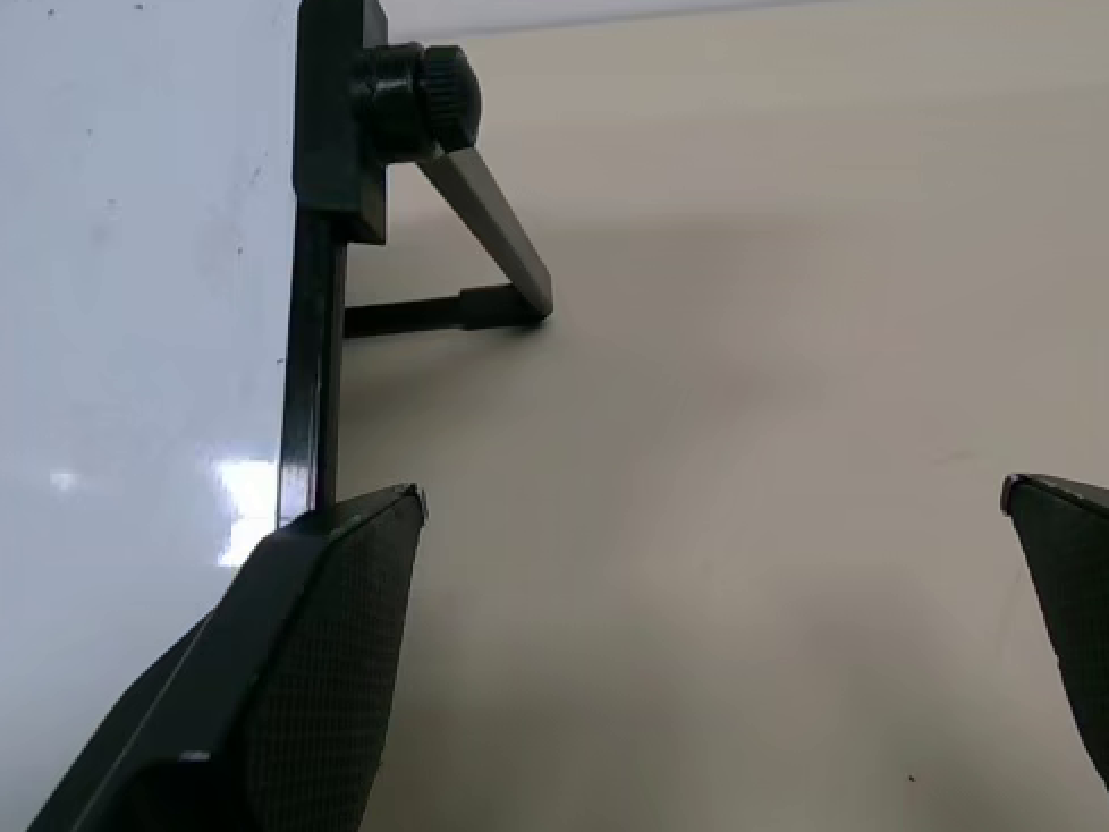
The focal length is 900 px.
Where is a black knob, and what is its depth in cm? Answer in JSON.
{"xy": [416, 96], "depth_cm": 12.5}
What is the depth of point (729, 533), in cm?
19.3
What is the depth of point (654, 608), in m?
0.183
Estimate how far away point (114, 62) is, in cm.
13.7
